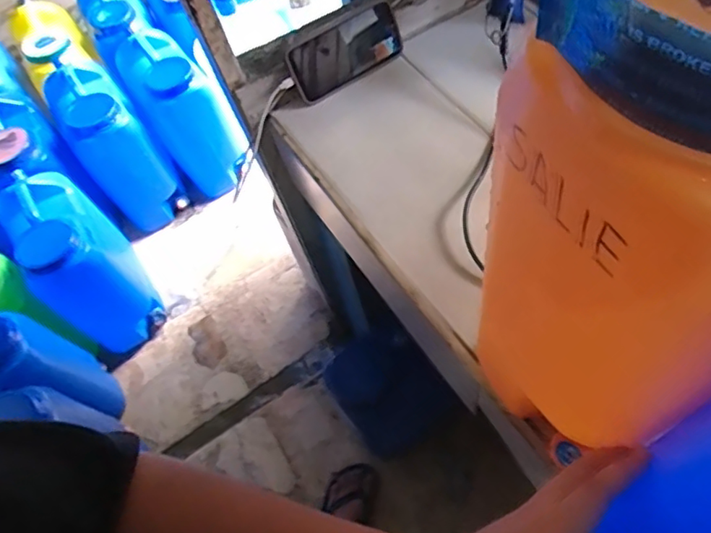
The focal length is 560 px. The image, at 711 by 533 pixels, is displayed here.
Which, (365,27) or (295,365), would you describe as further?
(295,365)

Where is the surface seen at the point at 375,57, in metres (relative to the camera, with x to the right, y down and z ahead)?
(0.028, -0.287, 0.764)

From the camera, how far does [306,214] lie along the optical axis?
927 mm

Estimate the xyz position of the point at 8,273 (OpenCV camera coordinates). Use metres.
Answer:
(-0.709, 0.013, 1.249)

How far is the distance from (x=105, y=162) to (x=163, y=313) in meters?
0.418

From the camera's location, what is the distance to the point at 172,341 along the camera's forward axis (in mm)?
1555

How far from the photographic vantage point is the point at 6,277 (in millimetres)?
1244

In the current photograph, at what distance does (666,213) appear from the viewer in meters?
0.183

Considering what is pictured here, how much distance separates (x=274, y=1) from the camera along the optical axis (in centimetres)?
171.6

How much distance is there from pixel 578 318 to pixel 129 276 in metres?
1.306

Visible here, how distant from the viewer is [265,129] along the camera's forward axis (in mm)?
763

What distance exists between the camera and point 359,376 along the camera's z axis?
3.359ft

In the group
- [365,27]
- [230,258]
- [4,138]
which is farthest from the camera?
[230,258]

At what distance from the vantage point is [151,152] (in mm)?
1560

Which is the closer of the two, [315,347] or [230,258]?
[315,347]

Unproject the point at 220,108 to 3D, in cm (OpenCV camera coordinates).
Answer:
(-35.9, -42.6, 155.1)

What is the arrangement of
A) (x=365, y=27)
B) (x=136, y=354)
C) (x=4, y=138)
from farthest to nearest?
(x=136, y=354)
(x=4, y=138)
(x=365, y=27)

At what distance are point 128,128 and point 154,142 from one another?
0.086 meters

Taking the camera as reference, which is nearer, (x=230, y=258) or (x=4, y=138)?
(x=4, y=138)

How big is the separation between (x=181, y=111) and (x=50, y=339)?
631mm

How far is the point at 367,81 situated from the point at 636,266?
62.5 centimetres

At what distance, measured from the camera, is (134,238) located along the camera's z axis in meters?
1.747

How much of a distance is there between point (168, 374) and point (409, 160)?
103.4cm
